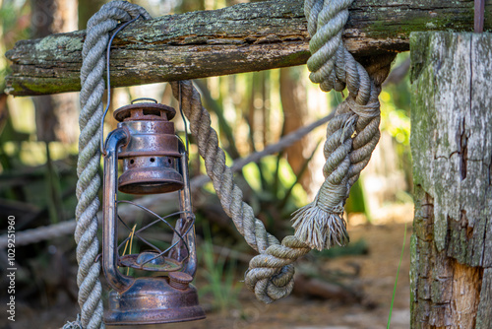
The width of the rusty lantern is 9.5 cm.
Between the lantern top cap and the rusty lantern, the one that would be longer end to end is the rusty lantern.
The range from the camera to the rusty lantern is 76.6 cm.
The real-world distance between the rusty lantern at (148, 177) and the lantern top cap at (145, 111) is approximately 8.9 cm.
